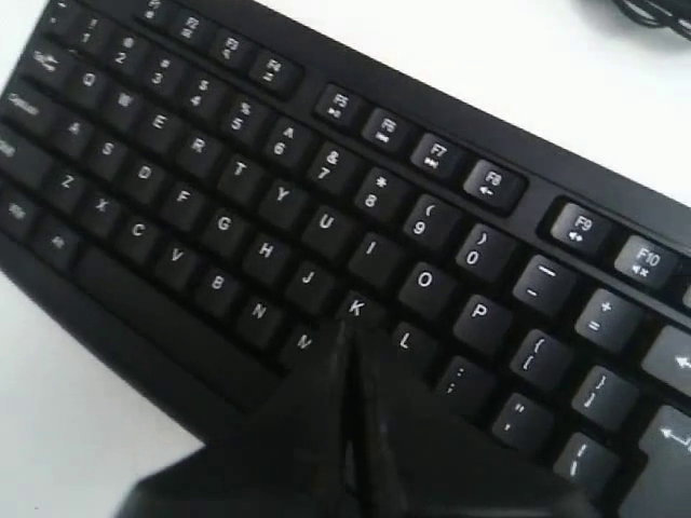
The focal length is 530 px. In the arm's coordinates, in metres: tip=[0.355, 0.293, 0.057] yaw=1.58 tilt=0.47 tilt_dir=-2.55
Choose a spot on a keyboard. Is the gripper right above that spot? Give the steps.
Keyboard: at (224, 182)
Going straight down, the gripper lands at: (389, 349)
Gap right in the picture ≈ -0.062 m
Gap up in the picture ≈ 0.055 m
Picture right, in the arm's axes = (cos(yaw), sin(yaw)) = (cos(1.58), sin(1.58)) = (-0.009, 1.000)
Picture up, in the arm's axes = (-sin(yaw), cos(yaw)) = (-1.000, -0.009)
Move = gap right × picture right + gap up × picture up = -0.062 × (-0.009, 1.000) + 0.055 × (-1.000, -0.009) = (-0.054, -0.062) m
Target = tip + move = (0.355, 0.293) + (-0.054, -0.062) = (0.301, 0.231) m
Length of the move = √((-0.054)² + (-0.062)²) = 0.082 m
Lined up (within 0.02 m)? 0.082 ≥ 0.02, so no
